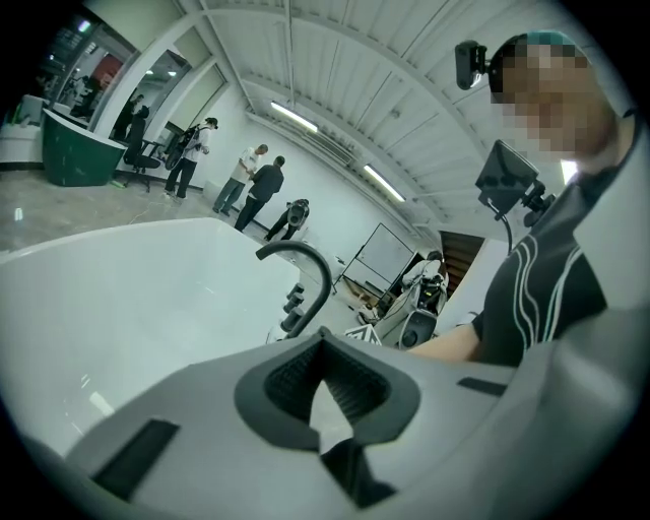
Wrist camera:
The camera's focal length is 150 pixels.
Input: At what distance from the camera does point [350, 136] appear? No need to be exact. Don't use digits.
Output: Two hundred twenty-eight centimetres
Input: the depth at point [318, 207]? No need to be exact. Don't use digits.
Output: Three hundred ninety-five centimetres
Input: Say which is more distant from the camera: point [214, 231] or point [198, 171].
Output: Point [198, 171]
Input: Tell me the distance between point [318, 207] and point [378, 201]. No need to be exact. Don't use digits.
Output: One hundred sixty-two centimetres
Input: Looking at this photo, what's the depth of point [282, 284]? No need to be exact. Don't use digits.
Output: One hundred three centimetres
Input: Do you think point [204, 194] or point [378, 201] is closer to the camera?
Output: Point [204, 194]
